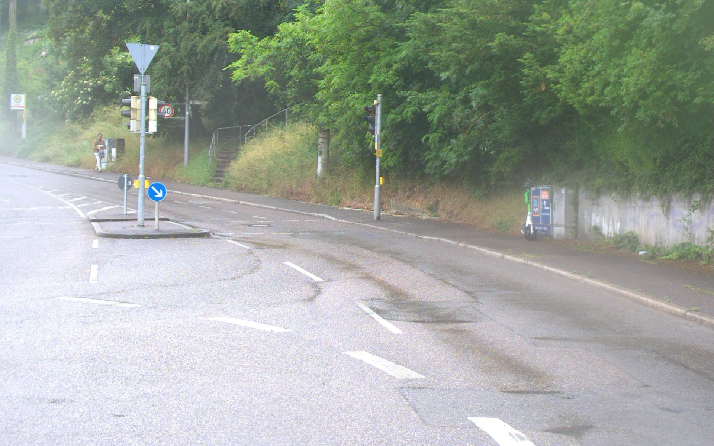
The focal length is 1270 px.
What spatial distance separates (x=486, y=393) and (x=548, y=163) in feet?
71.5

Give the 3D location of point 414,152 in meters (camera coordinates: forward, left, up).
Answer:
(35.87, -1.70, 1.84)

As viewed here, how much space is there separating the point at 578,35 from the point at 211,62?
102 ft

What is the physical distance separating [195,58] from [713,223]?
1312 inches

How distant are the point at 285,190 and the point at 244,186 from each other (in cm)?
314

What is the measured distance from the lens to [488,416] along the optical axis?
345 inches

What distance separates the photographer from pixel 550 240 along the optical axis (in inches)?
1042

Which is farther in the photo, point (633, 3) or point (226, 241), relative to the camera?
point (226, 241)

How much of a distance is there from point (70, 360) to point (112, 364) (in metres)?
0.51

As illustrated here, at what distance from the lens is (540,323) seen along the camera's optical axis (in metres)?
14.0

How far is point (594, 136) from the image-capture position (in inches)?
998

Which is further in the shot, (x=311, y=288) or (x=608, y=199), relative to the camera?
(x=608, y=199)

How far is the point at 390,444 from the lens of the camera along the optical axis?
7.62 metres

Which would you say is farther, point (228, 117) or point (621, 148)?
point (228, 117)

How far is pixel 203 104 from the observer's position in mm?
54487

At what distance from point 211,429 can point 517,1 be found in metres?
18.4

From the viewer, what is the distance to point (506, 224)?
30.1 m

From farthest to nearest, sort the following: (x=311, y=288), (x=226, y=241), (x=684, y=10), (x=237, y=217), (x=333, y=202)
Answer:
1. (x=333, y=202)
2. (x=237, y=217)
3. (x=226, y=241)
4. (x=684, y=10)
5. (x=311, y=288)

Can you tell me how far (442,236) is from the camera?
2810 cm

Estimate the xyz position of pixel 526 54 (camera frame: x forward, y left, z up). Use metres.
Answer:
(25.13, -3.38, 3.21)

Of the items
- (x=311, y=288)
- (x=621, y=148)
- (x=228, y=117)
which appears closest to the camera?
(x=311, y=288)

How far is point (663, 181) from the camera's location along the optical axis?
22666mm

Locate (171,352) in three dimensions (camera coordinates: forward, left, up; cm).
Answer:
(1161, 167, -122)
